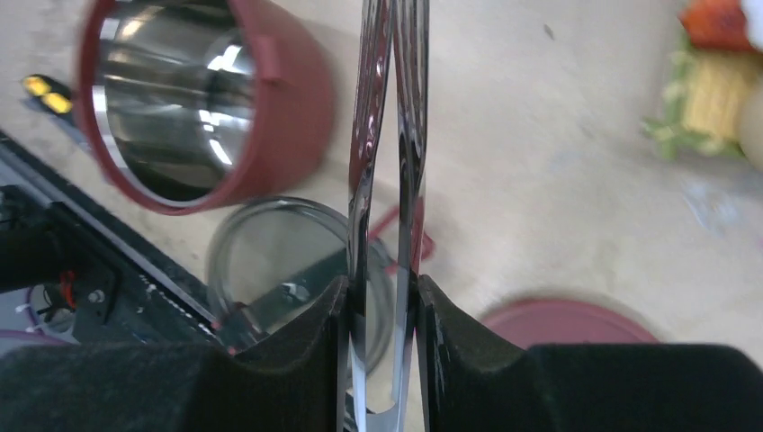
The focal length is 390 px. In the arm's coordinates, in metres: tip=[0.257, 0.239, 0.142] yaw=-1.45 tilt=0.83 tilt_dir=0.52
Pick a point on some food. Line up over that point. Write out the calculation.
Food: at (713, 20)
Where the gripper would land: (458, 249)
Error right in the image ≈ 0.124 m
Error up in the image ≈ 0.115 m
Image right, in the arm's axes = (cos(yaw), sin(yaw)) = (cos(-1.45), sin(-1.45)) = (0.121, -0.993)
Image up, in the arm's axes = (-sin(yaw), cos(yaw)) = (0.993, 0.121)
Move = error right * image right + error up * image up = 0.124 * (0.121, -0.993) + 0.115 * (0.993, 0.121) = (0.129, -0.109) m
Target = tip + move = (0.257, 0.239) + (0.129, -0.109) = (0.386, 0.130) m
Length of the move = sqrt(0.129^2 + (-0.109)^2) = 0.169 m
Already lined up (within 0.02 m)? 0.169 >= 0.02, so no
